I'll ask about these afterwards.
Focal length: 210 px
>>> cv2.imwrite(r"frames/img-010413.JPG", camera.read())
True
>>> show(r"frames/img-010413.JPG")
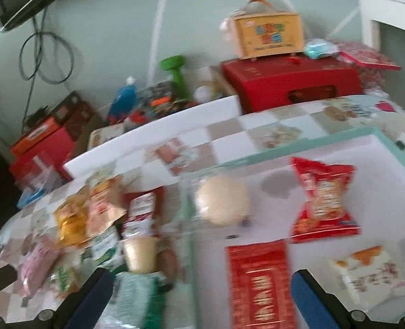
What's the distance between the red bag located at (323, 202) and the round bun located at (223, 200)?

4 inches

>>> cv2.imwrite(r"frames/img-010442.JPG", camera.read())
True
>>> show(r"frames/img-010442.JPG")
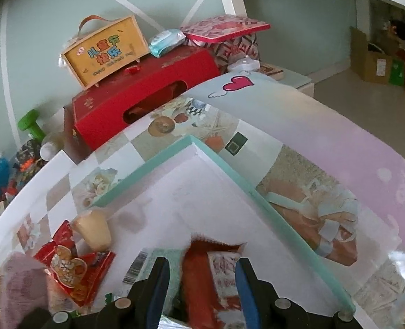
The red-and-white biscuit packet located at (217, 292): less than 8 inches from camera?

yes

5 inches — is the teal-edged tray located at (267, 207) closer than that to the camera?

no

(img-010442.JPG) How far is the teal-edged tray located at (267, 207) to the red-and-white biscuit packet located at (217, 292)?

3 inches

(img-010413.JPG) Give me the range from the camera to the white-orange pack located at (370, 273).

5 inches

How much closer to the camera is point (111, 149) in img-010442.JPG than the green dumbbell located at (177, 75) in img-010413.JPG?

11 inches

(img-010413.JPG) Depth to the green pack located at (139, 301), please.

6 inches

